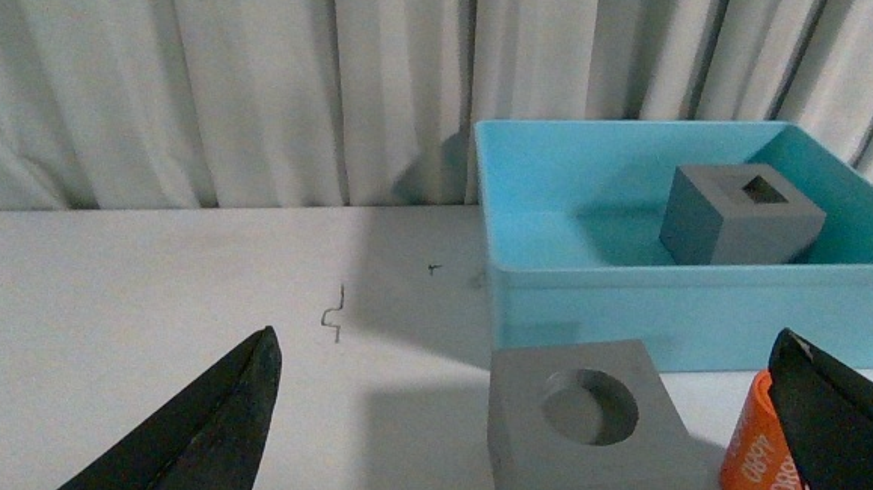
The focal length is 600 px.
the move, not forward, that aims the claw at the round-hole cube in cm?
It needs 5.6 cm right and 17.4 cm down.
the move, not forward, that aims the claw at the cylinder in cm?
It needs 15.4 cm right and 20.7 cm down.
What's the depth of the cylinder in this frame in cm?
Its depth is about 32.0 cm.
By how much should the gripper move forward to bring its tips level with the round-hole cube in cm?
About 11.4 cm along the axis.
